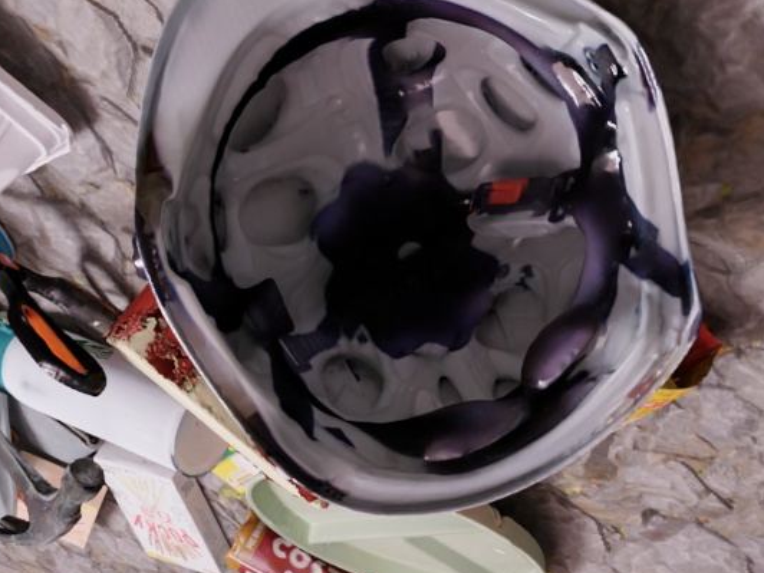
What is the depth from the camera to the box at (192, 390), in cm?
81.8
